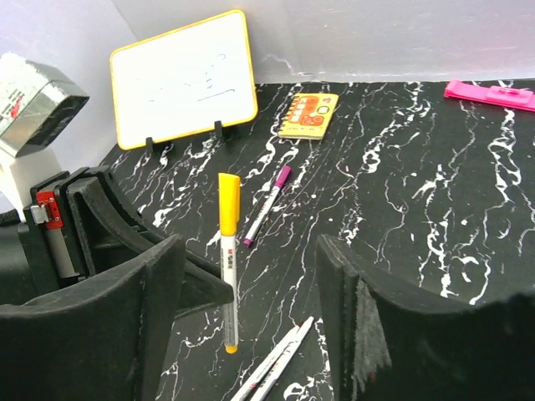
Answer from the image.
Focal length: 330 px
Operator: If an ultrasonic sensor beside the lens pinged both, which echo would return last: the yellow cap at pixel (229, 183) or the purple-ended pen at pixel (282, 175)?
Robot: the purple-ended pen
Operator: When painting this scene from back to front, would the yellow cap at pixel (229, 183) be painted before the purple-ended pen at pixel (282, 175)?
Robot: no
